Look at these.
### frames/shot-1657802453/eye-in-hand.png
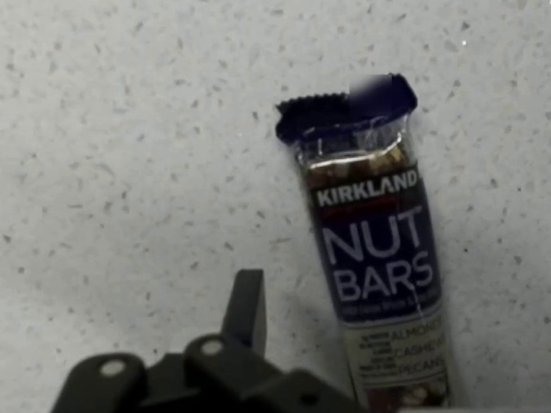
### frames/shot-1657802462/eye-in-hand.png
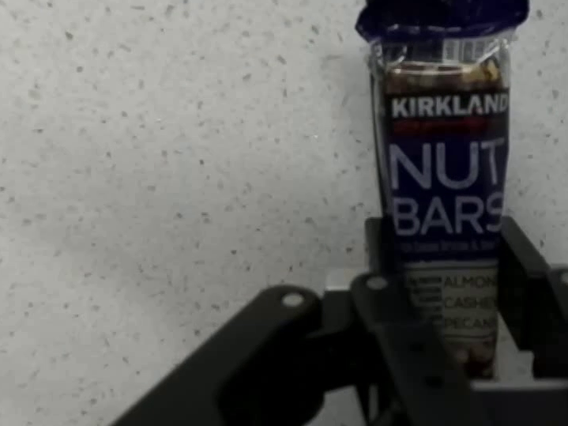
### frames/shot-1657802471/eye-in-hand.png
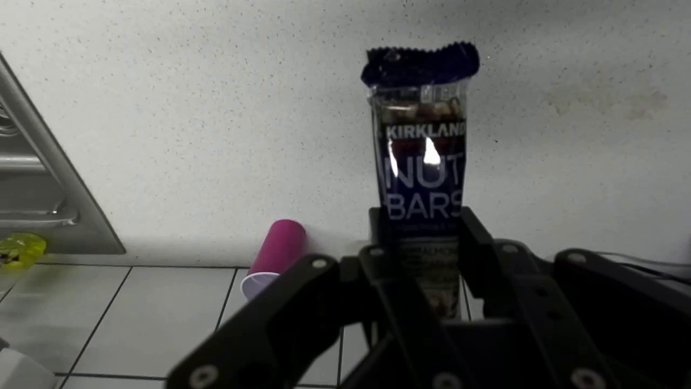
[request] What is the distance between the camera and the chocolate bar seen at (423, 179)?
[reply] 146 mm
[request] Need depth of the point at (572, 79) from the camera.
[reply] 448 mm
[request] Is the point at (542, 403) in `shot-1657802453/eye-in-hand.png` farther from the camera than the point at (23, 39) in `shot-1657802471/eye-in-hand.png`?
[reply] No
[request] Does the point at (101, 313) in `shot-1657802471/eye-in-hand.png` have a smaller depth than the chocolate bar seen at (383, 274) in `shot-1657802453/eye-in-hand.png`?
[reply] No
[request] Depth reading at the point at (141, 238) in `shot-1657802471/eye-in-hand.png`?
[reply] 687 mm
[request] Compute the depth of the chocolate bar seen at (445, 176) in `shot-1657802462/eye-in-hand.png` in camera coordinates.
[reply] 141 mm
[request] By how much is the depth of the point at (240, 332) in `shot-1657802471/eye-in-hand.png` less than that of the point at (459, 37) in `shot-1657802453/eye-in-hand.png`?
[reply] 78 mm
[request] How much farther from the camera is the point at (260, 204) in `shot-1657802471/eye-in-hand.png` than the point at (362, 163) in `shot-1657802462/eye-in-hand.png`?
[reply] 403 mm
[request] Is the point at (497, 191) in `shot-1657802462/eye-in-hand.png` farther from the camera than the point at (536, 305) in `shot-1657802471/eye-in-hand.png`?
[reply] Yes
